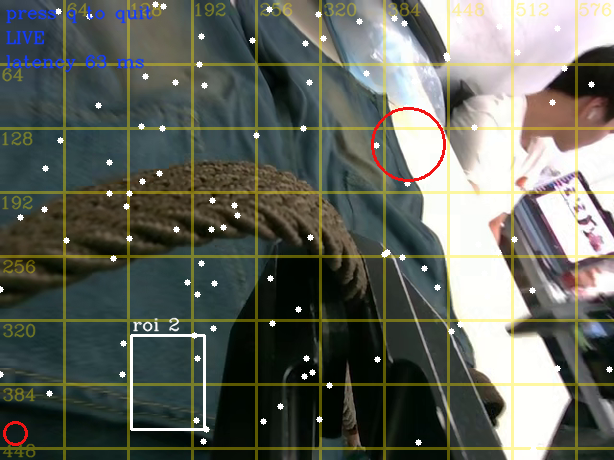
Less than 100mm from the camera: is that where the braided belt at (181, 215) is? Yes.
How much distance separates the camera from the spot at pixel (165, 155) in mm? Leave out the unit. 229
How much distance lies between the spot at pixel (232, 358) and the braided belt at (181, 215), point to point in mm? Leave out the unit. 24
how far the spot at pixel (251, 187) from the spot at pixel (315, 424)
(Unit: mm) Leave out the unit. 41
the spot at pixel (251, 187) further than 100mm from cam No.
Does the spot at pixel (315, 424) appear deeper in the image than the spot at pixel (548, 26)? No.
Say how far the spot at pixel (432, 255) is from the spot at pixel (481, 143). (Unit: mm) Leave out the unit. 676
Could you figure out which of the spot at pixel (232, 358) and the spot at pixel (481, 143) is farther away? spot at pixel (481, 143)
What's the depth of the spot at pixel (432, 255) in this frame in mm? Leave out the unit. 423
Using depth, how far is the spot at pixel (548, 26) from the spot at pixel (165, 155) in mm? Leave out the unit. 1081
